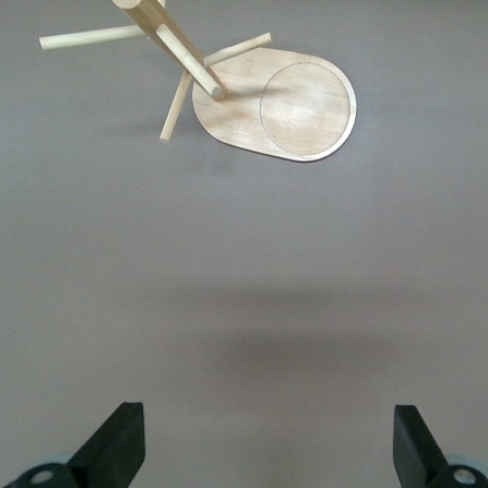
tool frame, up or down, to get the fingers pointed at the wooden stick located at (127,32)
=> Up
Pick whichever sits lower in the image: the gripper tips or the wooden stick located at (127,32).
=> The gripper tips
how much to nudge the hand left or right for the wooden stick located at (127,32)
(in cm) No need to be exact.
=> Left 13 cm
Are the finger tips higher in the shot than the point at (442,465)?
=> Yes
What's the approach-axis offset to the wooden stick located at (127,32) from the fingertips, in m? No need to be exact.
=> 0.19 m
